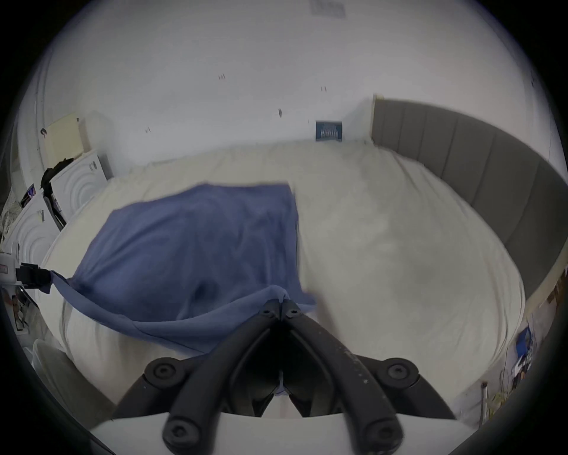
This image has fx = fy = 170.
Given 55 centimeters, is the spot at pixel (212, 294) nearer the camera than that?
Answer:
Yes
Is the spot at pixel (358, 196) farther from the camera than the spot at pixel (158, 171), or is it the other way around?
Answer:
spot at pixel (158, 171)
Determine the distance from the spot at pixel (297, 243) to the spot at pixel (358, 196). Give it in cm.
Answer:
21.4
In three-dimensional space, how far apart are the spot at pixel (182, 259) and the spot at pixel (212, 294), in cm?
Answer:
10.4
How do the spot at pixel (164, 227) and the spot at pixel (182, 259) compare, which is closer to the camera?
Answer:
spot at pixel (182, 259)
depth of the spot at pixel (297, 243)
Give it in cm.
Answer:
28.9
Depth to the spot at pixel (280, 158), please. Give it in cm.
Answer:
63.2
